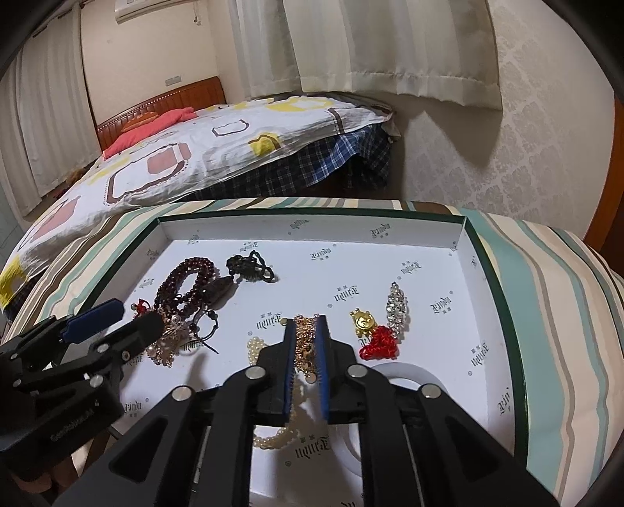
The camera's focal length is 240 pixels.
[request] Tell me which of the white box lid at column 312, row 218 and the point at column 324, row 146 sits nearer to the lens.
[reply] Going with the white box lid at column 312, row 218.
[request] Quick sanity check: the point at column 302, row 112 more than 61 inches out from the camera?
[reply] Nope
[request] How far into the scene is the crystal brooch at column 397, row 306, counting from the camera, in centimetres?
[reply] The crystal brooch at column 397, row 306 sits about 15.2 centimetres away.
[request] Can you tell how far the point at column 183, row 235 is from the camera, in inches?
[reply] Estimated at 10.0 inches.
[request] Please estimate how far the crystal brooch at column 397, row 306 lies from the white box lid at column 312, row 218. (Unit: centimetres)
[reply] Around 10.4 centimetres, point to point.
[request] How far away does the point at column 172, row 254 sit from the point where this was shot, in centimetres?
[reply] 24.1 centimetres from the camera.
